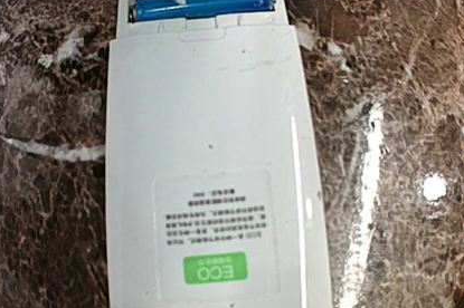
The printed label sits 8.7 cm from the camera.
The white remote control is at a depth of 9.1 cm.
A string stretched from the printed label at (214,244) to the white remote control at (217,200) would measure 1.1 cm.
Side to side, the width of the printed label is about 2.8 cm.
